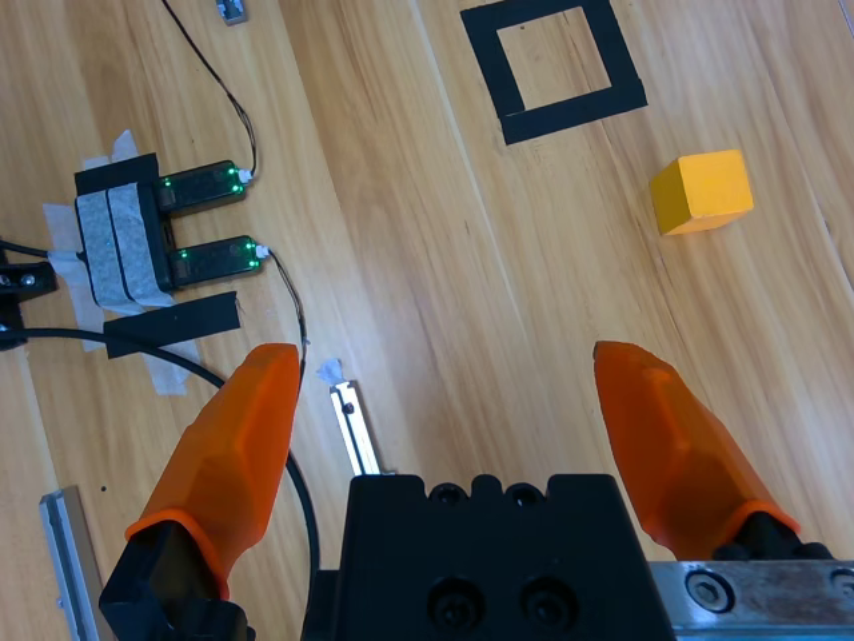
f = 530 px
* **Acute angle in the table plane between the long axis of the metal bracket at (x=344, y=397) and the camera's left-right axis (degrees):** 72 degrees
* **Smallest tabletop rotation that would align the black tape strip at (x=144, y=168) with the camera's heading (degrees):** 75 degrees
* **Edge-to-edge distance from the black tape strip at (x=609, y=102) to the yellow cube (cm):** 5 cm
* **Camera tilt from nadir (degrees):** 6 degrees
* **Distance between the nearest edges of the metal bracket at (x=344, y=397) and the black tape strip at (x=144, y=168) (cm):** 18 cm
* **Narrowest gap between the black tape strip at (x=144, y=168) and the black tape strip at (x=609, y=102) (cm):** 23 cm
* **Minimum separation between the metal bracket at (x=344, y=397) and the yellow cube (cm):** 22 cm
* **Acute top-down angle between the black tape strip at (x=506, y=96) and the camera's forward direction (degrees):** 22 degrees
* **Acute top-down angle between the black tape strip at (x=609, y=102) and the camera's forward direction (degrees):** 68 degrees
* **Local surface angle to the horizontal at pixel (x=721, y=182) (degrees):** 1 degree
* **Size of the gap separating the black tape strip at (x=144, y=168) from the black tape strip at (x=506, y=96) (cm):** 23 cm
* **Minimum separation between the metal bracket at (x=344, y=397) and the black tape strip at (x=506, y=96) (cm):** 20 cm
